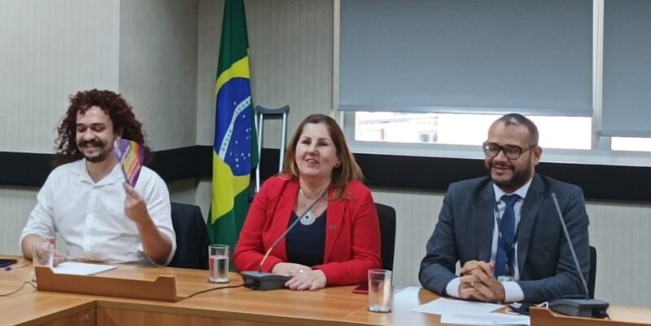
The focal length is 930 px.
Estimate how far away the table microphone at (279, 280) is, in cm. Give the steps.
Edges: (241, 277), (325, 193)
Physical size across the view ≈ 39.0 cm
Size in the image = sqrt((325 - 241)^2 + (277 - 193)^2) = 119 px
Distance from the camera = focal length * physical size / size in the image = 930 * 39.0 / 119 = 304.8 cm
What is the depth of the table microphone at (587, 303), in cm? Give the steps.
Edges: (555, 193), (552, 310)
Physical size across the view ≈ 32.5 cm
Size in the image = sqrt((555 - 552)^2 + (310 - 193)^2) = 117 px
Distance from the camera = focal length * physical size / size in the image = 930 * 32.5 / 117 = 258.3 cm
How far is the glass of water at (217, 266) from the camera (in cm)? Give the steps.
Edges: (218, 244), (218, 283)
Physical size across the view ≈ 13.2 cm
Size in the image = 283 - 244 = 39 px
Distance from the camera = focal length * physical size / size in the image = 930 * 13.2 / 39 = 314.8 cm
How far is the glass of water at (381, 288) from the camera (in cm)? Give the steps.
Edges: (380, 269), (380, 312)
Physical size across the view ≈ 12.9 cm
Size in the image = 312 - 269 = 43 px
Distance from the camera = focal length * physical size / size in the image = 930 * 12.9 / 43 = 279.0 cm
